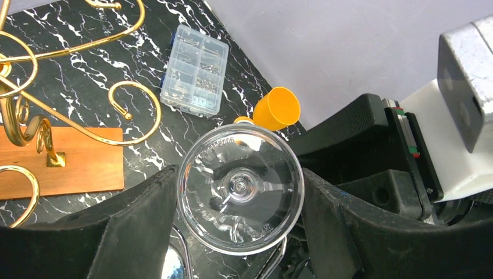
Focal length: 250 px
Taking the parts box at x=195, y=70 as reference, the orange cup appears on the right side in the photo.
The wood block at x=87, y=165 is placed, relative to the parts box at x=195, y=70, to the left in this shot.
Sliding the wood block at x=87, y=165 over to the parts box at x=195, y=70 would move it in the image in this vertical direction: up.
The answer for where the orange cup is vertically in the image relative to the wood block at x=87, y=165 is up.
